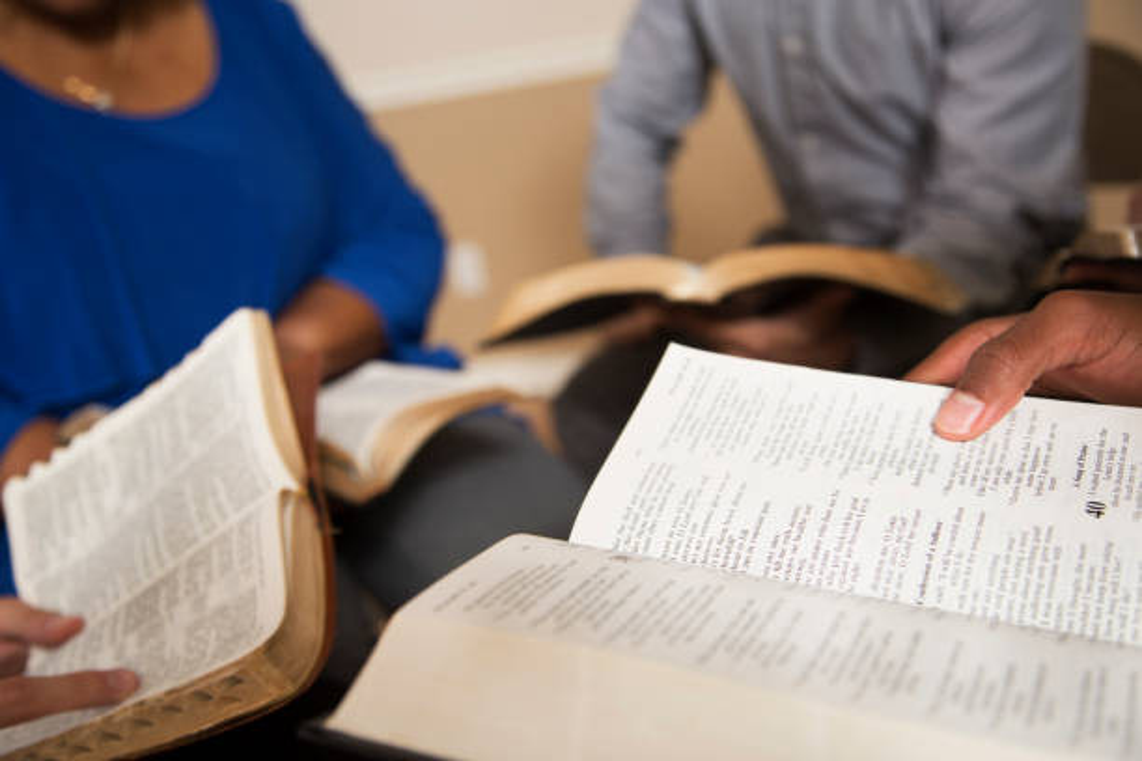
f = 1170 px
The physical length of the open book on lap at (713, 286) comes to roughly 11 in.
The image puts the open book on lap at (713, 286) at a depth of 29 in.
